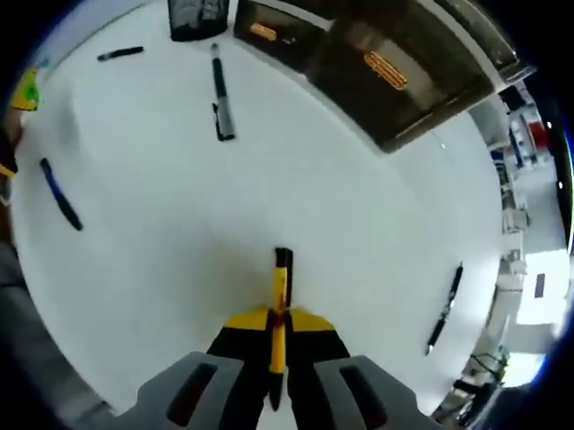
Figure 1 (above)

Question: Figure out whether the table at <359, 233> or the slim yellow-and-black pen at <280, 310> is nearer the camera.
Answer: The slim yellow-and-black pen

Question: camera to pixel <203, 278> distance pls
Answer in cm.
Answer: 11.3 cm

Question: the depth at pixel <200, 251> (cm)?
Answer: 11.5 cm

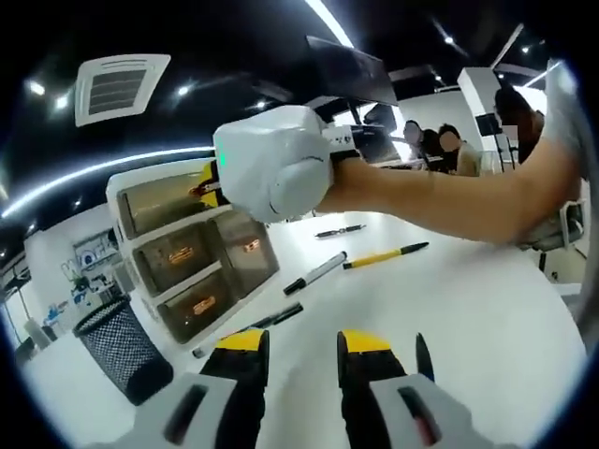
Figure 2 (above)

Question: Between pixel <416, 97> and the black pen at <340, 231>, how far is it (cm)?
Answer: 476.4 cm

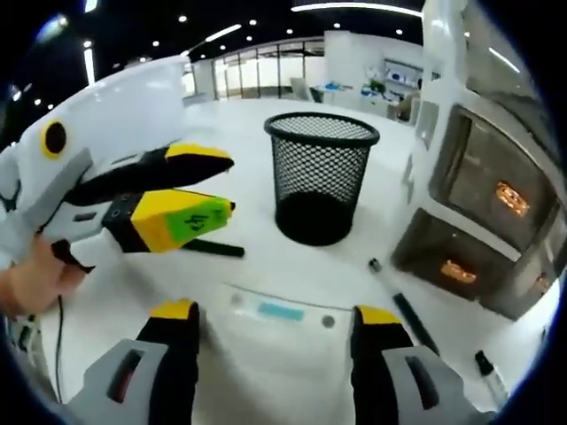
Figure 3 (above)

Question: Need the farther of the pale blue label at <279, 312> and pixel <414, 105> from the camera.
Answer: Pixel <414, 105>

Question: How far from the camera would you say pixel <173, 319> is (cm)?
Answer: 7.5 cm

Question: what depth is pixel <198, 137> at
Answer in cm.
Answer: 44.6 cm

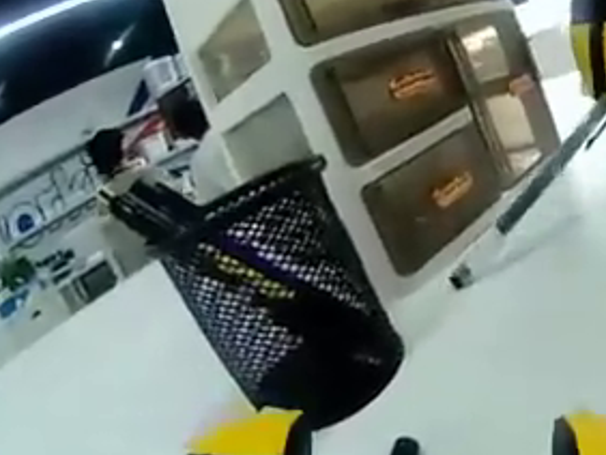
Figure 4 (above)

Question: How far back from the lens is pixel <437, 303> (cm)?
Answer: 23.1 cm

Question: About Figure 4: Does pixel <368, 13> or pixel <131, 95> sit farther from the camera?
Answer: Pixel <131, 95>

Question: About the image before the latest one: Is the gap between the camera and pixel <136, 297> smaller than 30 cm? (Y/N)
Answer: Y

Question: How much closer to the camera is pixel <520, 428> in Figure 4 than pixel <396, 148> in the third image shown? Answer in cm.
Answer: 24.2 cm

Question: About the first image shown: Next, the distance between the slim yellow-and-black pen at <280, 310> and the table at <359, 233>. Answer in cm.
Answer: 8.5 cm

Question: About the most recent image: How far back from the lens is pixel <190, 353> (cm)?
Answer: 34.7 cm

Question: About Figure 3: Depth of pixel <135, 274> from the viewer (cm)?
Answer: 14.1 cm

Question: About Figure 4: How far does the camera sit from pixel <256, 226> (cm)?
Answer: 16.8 cm

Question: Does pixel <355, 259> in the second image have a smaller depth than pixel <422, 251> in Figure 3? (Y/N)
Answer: N

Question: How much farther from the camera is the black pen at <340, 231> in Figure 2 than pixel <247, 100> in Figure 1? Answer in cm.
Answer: 38.4 cm

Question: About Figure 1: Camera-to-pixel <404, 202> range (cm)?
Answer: 16.4 cm

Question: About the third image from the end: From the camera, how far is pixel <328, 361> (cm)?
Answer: 13.7 cm

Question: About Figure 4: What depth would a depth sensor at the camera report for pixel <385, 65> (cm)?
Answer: 25.0 cm

